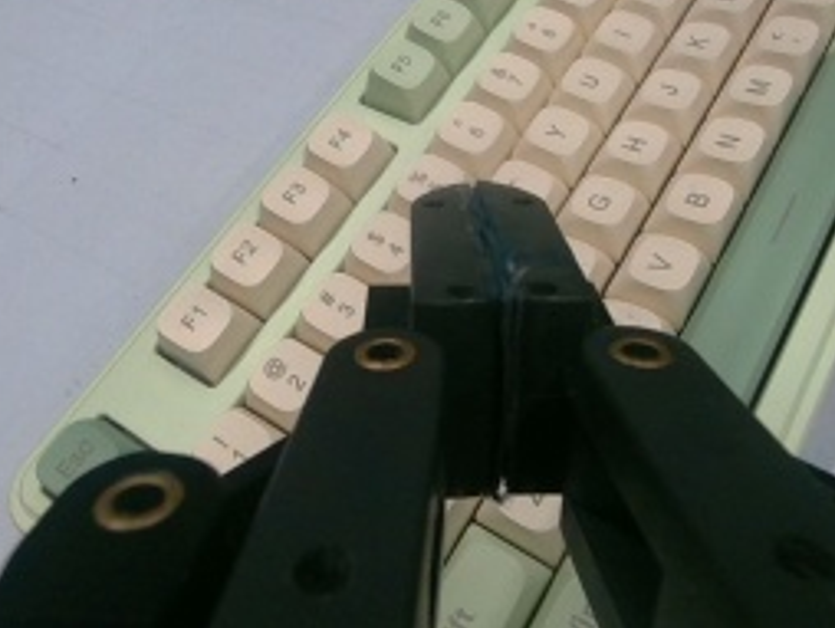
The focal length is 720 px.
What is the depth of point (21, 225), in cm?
24.4
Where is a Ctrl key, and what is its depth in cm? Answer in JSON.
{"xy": [93, 442], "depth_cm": 14.8}
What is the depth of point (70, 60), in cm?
28.8
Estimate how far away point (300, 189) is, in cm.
17.3
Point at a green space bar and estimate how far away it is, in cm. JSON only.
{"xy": [738, 327], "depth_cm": 14.5}
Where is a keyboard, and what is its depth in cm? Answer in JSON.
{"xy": [672, 60], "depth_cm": 18.4}
